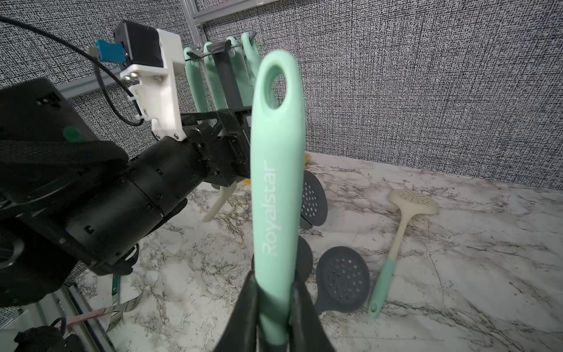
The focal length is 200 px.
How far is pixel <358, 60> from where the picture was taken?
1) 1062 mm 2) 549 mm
2
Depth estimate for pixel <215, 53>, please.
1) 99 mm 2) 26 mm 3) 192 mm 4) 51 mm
3
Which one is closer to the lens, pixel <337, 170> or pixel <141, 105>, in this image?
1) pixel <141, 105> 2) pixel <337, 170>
1
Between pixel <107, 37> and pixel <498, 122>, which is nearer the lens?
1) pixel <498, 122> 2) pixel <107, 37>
1
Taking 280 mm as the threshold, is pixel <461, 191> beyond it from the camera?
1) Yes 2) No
1
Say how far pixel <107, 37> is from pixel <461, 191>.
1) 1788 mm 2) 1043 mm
2
